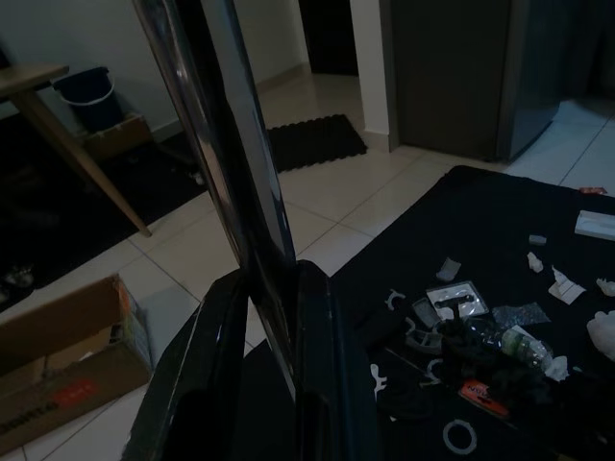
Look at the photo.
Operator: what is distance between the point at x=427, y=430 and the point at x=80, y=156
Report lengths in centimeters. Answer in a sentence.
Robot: The direct distance between the point at x=427, y=430 and the point at x=80, y=156 works out to 141.0 cm.
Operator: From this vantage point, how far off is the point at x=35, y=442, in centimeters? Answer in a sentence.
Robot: In this image, the depth of the point at x=35, y=442 is roughly 91.6 cm.
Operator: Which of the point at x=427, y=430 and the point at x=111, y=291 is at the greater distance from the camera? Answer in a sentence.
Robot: Looking at the point at x=427, y=430 and the point at x=111, y=291, the one further back is the point at x=111, y=291.
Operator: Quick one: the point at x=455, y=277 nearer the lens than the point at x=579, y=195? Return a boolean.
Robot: true
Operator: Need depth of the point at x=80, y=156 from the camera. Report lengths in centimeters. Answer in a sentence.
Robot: The distance from the camera to the point at x=80, y=156 is 141.0 cm.
